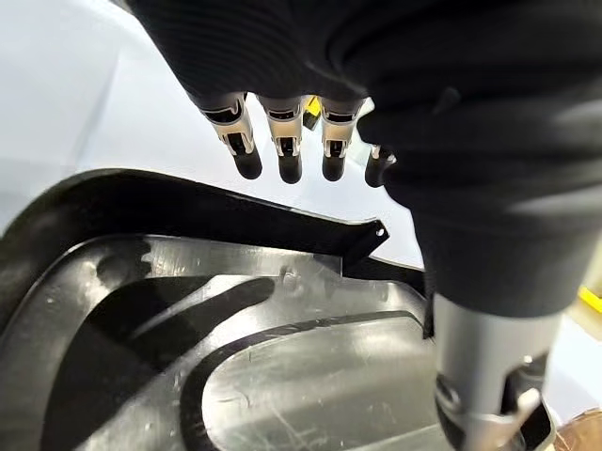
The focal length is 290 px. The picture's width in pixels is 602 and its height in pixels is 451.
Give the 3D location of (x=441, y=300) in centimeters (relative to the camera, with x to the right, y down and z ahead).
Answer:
(3.1, 1.3, 6.9)

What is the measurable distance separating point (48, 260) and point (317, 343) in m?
0.132

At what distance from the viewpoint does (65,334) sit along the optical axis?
0.121m

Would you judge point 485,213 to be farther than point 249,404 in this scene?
No

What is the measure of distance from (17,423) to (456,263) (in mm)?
149

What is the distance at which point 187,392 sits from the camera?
0.126 metres

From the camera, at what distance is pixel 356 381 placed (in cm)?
15.5

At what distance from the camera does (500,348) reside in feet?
0.209

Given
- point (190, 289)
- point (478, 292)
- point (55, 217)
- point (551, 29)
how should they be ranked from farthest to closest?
point (190, 289) → point (55, 217) → point (478, 292) → point (551, 29)

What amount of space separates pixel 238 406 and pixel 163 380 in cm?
3.4

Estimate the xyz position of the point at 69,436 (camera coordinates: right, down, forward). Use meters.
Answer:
(-0.084, 0.068, 0.104)

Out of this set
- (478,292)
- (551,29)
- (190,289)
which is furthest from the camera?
(190,289)

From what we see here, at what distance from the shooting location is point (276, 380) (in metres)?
0.142

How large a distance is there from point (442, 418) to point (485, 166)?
0.071m

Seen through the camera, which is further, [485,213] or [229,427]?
[229,427]

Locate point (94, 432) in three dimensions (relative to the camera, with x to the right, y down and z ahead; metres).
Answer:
(-0.078, 0.069, 0.108)

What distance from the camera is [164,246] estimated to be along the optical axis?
0.516 feet

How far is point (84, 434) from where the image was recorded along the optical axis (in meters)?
0.106

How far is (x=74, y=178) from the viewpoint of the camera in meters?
0.119

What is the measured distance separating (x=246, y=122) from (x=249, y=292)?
0.089 metres

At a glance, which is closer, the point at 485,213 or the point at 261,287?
the point at 485,213

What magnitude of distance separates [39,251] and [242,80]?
0.356 ft

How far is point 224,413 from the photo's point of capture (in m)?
0.125
